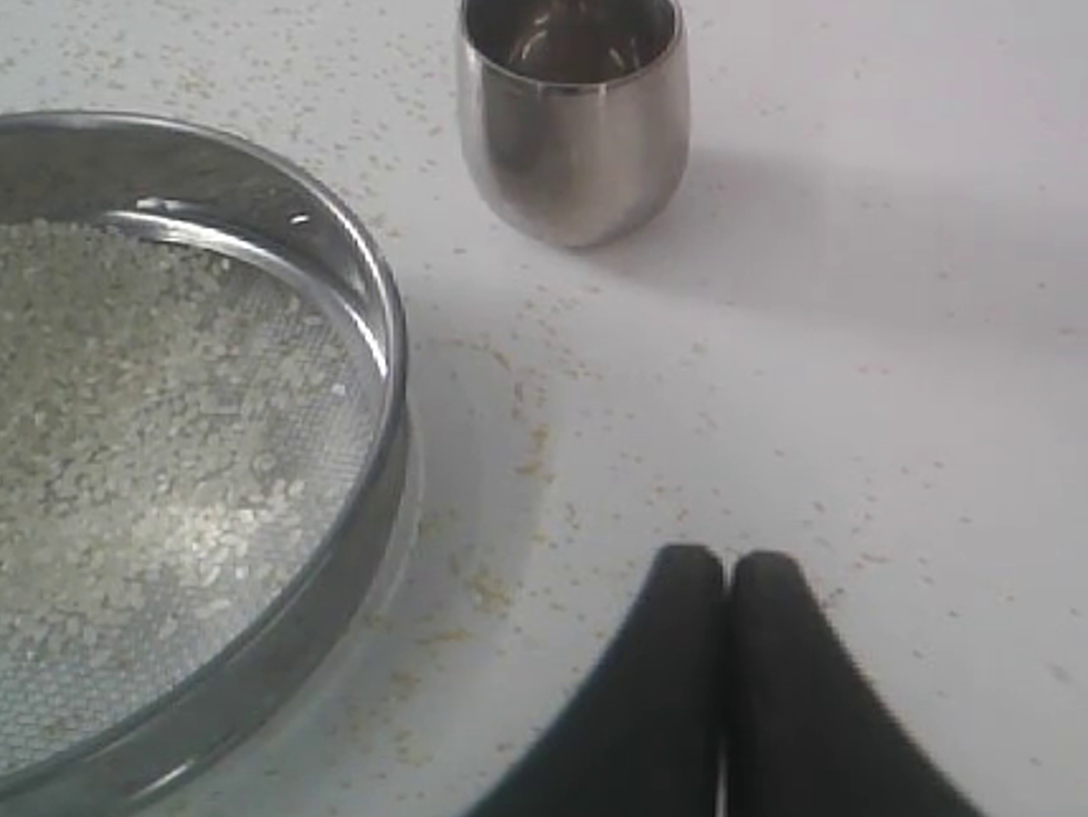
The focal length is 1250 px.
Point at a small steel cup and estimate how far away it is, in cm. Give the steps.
Location: (574, 90)
Edges: (460, 98), (688, 98)
Apparent span = 688 - 460 = 228 px
Actual span ≈ 6.8 cm
Distance from the camera = focal length * actual span / apparent span = 1250 * 6.8 / 228 = 37.3 cm
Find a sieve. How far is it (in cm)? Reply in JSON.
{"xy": [67, 711], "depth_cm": 31.0}
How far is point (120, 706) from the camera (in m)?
0.311
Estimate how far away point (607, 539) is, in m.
0.347
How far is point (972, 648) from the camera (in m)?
0.332
